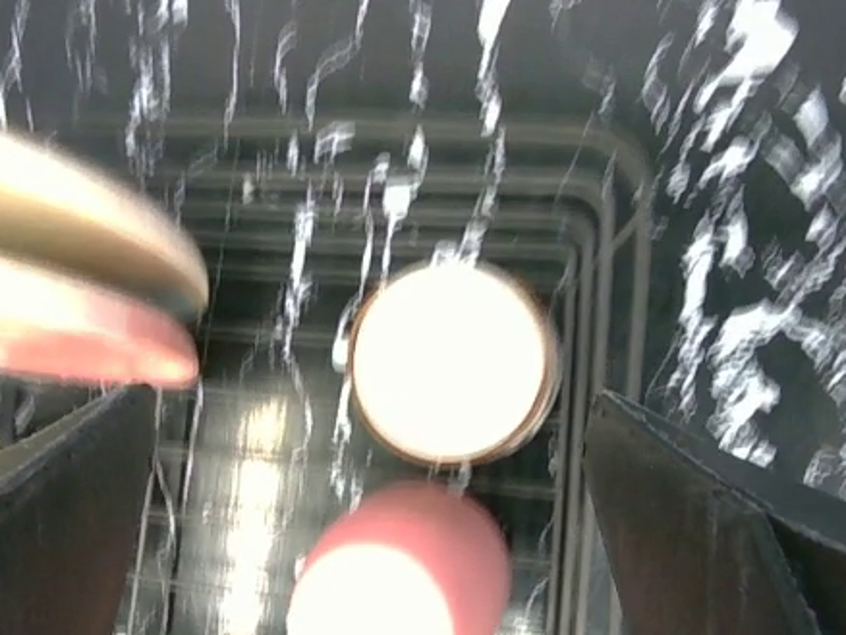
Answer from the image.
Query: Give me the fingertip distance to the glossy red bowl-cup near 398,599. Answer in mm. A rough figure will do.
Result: 102
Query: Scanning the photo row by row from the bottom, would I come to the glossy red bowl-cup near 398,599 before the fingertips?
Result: yes
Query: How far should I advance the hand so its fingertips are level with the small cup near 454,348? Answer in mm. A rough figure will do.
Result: 72
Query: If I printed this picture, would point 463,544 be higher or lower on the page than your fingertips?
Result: lower
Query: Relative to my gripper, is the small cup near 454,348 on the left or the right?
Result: right
